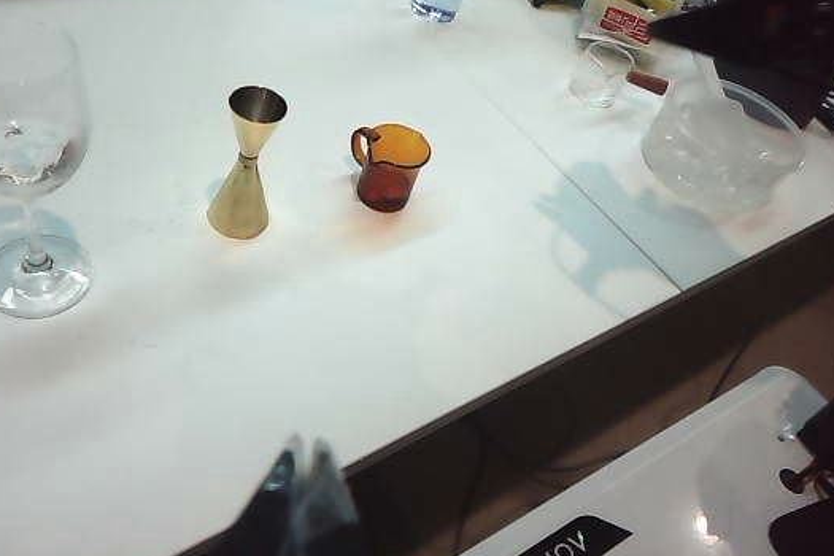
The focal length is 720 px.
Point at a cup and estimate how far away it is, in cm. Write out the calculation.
Position in the image: (389, 151)
Edges: (390, 124), (390, 212)
Size in the image = 212 - 124 = 88 px
Physical size ≈ 8.0 cm
Depth = focal length × physical size / size in the image = 720 × 8.0 / 88 = 65.5 cm
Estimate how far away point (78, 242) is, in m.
0.563
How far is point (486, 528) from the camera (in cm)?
116.0
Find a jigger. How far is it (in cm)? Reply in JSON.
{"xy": [239, 212], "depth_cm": 59.3}
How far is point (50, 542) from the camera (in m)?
0.414
